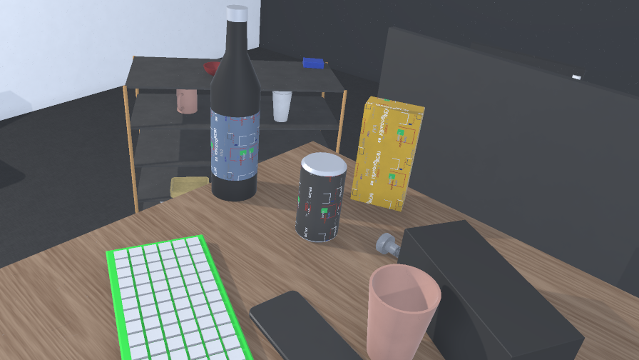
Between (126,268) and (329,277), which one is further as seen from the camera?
(329,277)

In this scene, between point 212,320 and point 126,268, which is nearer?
point 212,320

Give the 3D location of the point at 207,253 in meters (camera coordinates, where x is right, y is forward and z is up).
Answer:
(-0.152, 0.691, -0.101)

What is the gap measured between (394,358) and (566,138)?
23.96 inches

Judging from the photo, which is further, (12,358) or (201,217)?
(201,217)

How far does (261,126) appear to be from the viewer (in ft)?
5.771

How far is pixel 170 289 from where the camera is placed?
626 mm

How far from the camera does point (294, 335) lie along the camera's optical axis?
59.0 cm

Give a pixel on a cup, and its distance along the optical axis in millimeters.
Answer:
(395, 324), 525 millimeters

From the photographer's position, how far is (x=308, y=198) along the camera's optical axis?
2.371 ft

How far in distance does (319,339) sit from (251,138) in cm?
33.7

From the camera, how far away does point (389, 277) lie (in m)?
0.579

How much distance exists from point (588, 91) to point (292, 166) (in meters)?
0.547

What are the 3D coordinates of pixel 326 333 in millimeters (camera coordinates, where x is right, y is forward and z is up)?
(8, 598, -180)

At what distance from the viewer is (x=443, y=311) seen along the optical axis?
585mm

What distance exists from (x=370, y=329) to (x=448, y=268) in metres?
0.115

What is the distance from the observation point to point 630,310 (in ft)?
2.292

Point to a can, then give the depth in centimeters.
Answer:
(320, 196), 71.4 centimeters

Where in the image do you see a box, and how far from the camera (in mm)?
(386, 152), 813 mm

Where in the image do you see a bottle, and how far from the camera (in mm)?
(234, 115), 755 mm

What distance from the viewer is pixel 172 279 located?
2.090 ft
